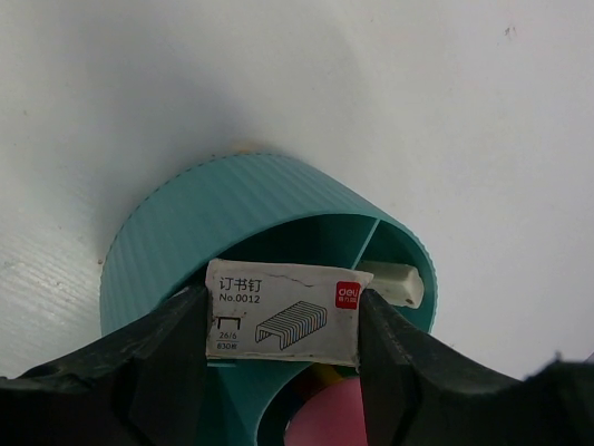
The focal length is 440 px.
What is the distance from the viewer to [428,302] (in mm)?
208

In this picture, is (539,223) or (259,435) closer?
(259,435)

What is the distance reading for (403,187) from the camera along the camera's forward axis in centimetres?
29.5

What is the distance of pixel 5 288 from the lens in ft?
0.679

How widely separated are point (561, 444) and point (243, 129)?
8.37 inches

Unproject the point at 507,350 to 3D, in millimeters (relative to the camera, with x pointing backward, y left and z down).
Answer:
(-470, -232, 140)

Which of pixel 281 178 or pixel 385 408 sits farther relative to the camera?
pixel 281 178

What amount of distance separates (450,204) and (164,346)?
0.275 metres

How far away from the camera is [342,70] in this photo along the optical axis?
0.238 m

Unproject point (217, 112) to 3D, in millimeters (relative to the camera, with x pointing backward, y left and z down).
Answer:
(-218, 39, -54)

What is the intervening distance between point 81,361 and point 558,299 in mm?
517

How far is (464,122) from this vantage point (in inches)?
11.59

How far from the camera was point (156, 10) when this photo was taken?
0.188m

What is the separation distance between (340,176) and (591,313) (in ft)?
1.495

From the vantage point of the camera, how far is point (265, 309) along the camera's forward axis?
0.133m

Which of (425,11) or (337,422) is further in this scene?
(425,11)

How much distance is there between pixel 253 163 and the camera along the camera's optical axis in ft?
0.683
